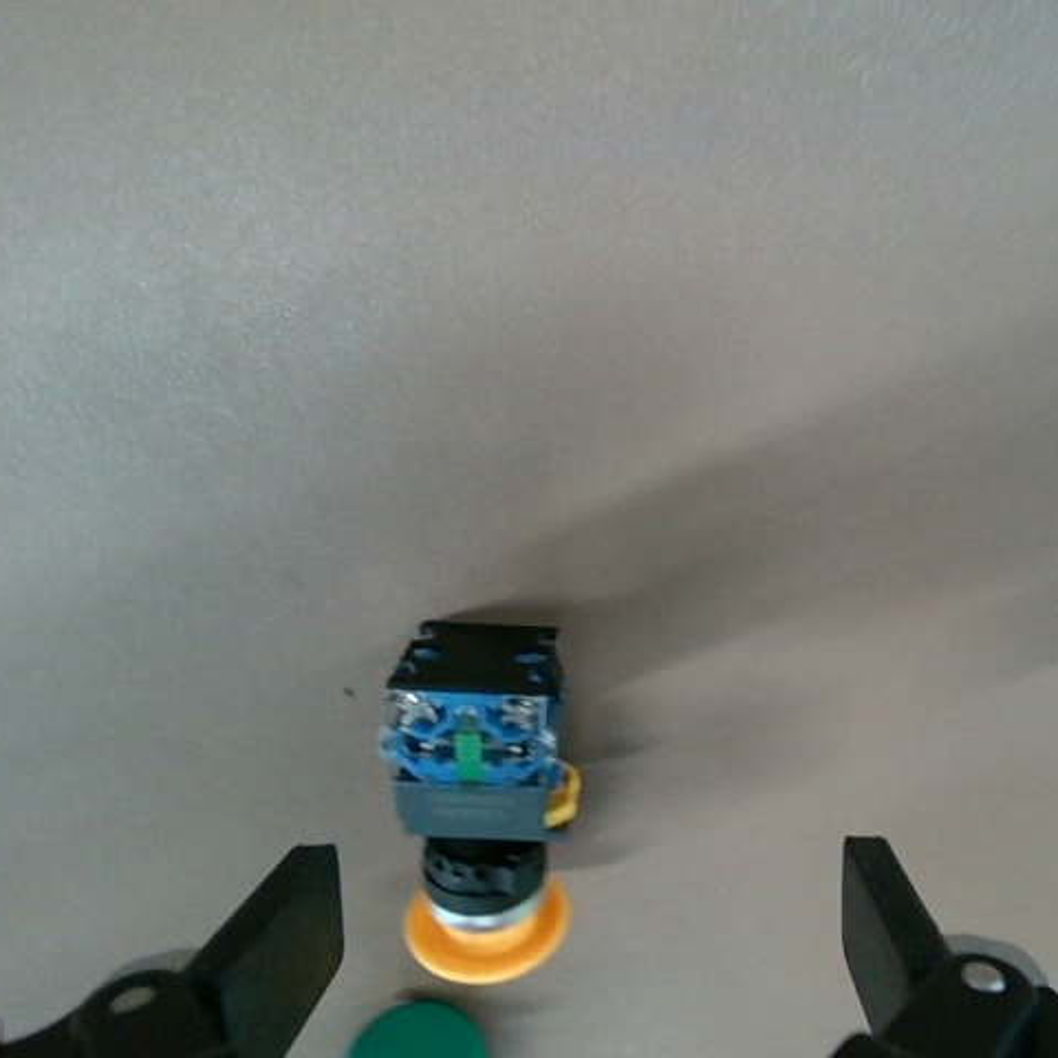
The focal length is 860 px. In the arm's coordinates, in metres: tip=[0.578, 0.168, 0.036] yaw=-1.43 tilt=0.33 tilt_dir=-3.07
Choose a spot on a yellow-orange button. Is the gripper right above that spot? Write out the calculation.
Yellow-orange button: pixel (477, 794)
Spot straight below the gripper: (611, 715)
Error right in the image ≈ -0.027 m
Error up in the image ≈ -0.001 m
Image right, in the arm's axes = (cos(yaw), sin(yaw)) = (cos(-1.43), sin(-1.43)) = (0.140, -0.990)
Image up, in the arm's axes = (-sin(yaw), cos(yaw)) = (0.990, 0.140)
Move = error right × image right + error up × image up = -0.027 × (0.140, -0.990) + (-0.001) × (0.990, 0.140) = (-0.005, 0.027) m
Goal = tip + move = (0.578, 0.168) + (-0.005, 0.027) = (0.573, 0.195) m
Length of the move = √((-0.005)² + 0.027²) = 0.027 m
Lined up (within 0.02 m)? 0.027 ≥ 0.02, so no
